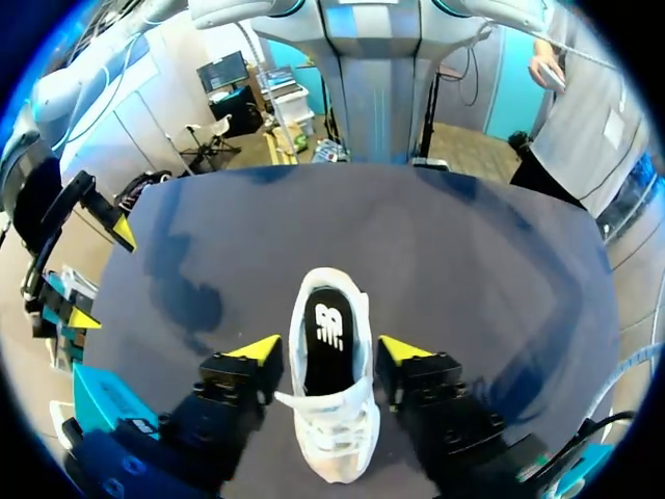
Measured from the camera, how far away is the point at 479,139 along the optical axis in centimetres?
164.3

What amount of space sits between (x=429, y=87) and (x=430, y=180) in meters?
0.450

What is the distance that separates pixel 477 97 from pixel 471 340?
2351 mm

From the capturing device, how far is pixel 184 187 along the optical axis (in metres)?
0.554

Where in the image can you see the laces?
[331,421]

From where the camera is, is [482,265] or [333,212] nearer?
[482,265]

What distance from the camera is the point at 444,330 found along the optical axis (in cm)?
28.4

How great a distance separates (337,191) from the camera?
43.8 cm

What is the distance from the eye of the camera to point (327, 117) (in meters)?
1.077

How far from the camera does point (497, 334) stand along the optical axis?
0.260 m

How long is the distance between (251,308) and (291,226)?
16.9 cm

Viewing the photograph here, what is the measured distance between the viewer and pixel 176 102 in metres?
1.349

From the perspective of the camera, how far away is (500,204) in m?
0.371

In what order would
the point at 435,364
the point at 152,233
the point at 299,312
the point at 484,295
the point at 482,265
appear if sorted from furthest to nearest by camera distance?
the point at 152,233 → the point at 482,265 → the point at 484,295 → the point at 299,312 → the point at 435,364

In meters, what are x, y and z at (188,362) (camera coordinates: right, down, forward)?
(-0.260, 0.196, 0.306)

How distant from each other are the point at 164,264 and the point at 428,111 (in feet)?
4.493

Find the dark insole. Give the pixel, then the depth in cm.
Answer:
(329, 333), 24.7 cm

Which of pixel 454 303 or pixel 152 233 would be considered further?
pixel 152 233

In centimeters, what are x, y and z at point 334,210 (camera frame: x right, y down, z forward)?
(0.6, -8.5, 41.5)
